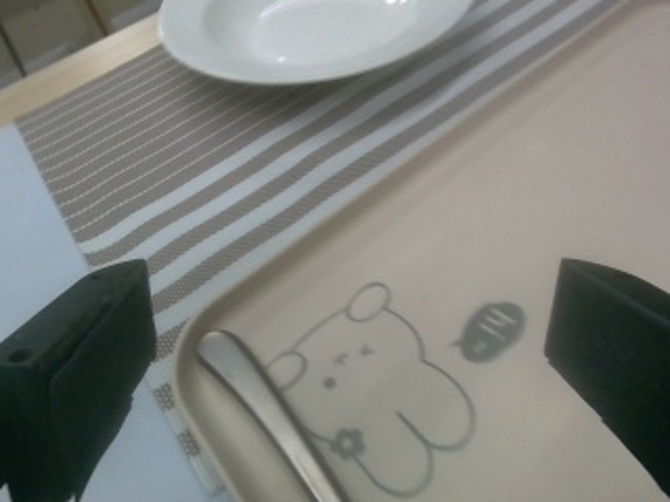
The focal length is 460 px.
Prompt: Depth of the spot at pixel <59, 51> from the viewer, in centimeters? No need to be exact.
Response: 115

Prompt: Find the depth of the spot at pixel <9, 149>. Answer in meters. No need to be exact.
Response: 0.29

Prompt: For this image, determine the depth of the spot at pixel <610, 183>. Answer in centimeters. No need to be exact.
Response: 23

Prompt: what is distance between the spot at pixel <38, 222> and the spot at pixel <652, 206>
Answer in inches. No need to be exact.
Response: 12

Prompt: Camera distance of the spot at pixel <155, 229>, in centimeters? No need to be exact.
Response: 24

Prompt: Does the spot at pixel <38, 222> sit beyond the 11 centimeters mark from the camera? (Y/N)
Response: Y

